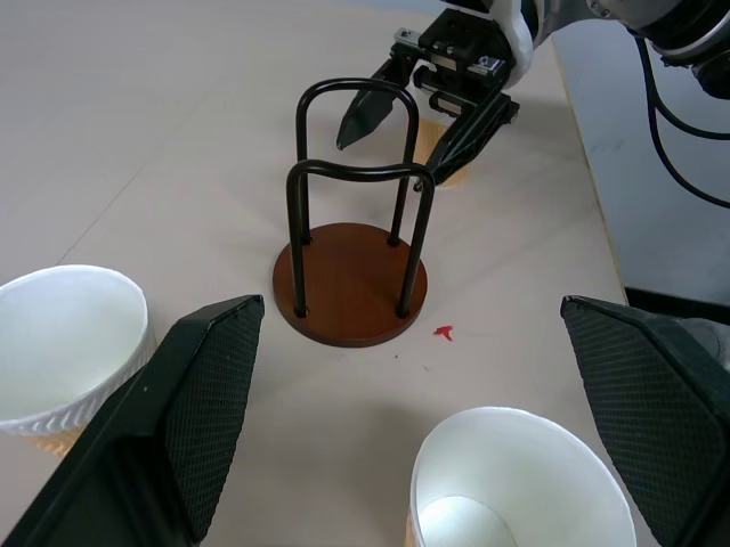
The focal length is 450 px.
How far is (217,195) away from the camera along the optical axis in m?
0.361

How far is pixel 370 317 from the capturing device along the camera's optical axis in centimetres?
28.5

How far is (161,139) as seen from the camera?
1.335ft

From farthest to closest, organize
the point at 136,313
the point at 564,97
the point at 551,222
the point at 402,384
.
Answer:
the point at 564,97
the point at 551,222
the point at 402,384
the point at 136,313

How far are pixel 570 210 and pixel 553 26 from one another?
0.476 feet

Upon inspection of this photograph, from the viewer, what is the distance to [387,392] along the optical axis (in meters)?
0.261

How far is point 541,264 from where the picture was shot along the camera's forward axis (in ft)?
1.091

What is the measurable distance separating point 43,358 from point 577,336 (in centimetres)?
22.0

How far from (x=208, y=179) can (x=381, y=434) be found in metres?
0.253

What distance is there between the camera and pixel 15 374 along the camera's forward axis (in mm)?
185

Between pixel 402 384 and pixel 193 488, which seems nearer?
pixel 193 488

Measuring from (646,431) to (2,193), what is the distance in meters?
0.441

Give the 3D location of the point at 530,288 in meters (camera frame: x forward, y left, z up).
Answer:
(0.317, -0.117, -0.010)

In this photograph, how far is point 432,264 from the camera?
32.6cm

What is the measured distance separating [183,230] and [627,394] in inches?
12.52

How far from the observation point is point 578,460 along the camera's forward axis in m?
0.164

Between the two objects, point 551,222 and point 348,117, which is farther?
point 551,222

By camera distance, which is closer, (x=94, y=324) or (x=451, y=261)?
(x=94, y=324)

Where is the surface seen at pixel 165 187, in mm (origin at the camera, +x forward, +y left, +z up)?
(365, 162, 72)

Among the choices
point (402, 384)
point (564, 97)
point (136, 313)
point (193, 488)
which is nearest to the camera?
point (193, 488)

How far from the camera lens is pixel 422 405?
258mm

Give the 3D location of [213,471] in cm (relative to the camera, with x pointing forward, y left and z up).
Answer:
(7.3, 2.5, -3.2)

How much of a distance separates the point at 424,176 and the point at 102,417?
0.163m
